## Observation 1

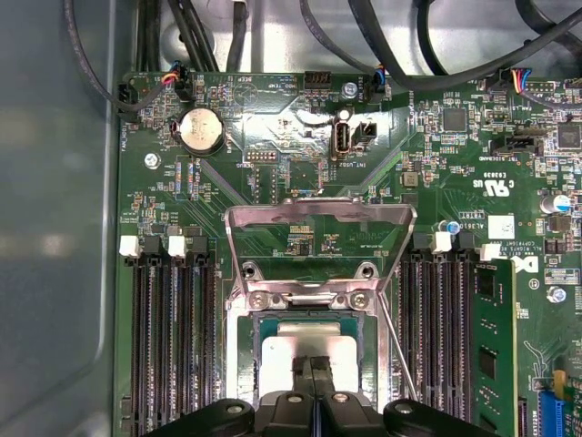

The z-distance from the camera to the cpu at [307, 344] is 0.161 metres.
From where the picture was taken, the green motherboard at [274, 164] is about 0.173 metres away.
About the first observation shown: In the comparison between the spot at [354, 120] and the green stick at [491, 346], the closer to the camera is the green stick at [491, 346].
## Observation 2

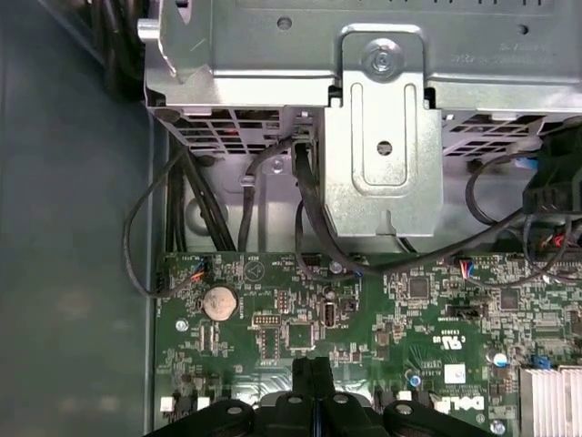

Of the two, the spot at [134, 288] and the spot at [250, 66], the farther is the spot at [134, 288].
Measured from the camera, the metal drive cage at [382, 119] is 0.146 metres away.
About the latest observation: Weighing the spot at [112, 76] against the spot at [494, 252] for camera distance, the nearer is the spot at [112, 76].
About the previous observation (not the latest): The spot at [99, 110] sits 0.159 metres from the camera.
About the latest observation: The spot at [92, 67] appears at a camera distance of 0.151 metres.
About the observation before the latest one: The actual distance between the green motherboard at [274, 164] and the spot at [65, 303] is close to 0.104 metres.
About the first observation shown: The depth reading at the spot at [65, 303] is 0.134 metres.
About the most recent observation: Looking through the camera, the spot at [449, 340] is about 0.224 metres away.
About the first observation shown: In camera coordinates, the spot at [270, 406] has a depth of 0.104 metres.
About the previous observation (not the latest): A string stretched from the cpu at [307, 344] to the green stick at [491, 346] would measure 0.078 metres.
